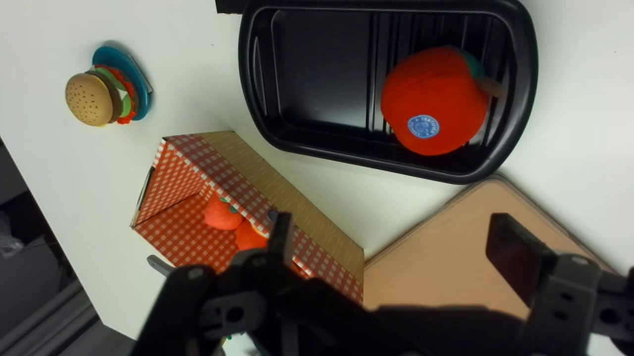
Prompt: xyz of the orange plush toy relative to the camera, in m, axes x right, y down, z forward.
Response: [0.077, -0.051, 0.240]

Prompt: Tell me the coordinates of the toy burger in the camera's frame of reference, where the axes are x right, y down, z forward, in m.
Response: [-0.272, -0.097, 0.442]

